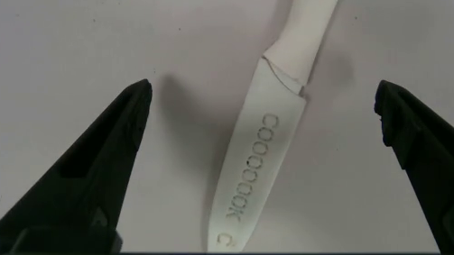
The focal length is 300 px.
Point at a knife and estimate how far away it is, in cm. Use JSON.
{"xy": [273, 106], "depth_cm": 13.2}
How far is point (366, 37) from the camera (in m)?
0.128
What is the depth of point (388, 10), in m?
0.126
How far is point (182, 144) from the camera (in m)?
0.144
